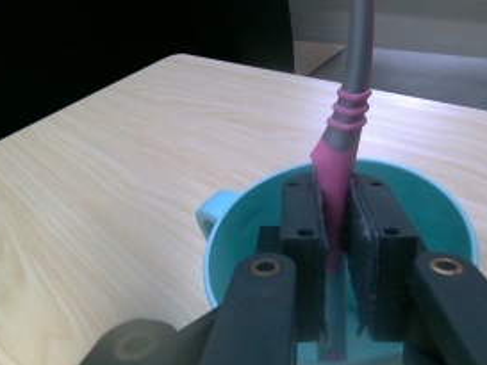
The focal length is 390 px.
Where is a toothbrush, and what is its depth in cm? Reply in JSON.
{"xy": [332, 154], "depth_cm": 9.6}
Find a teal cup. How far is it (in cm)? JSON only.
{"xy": [232, 214], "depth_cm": 14.7}
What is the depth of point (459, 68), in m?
1.725
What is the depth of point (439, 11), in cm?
128.4
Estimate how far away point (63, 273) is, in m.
0.278
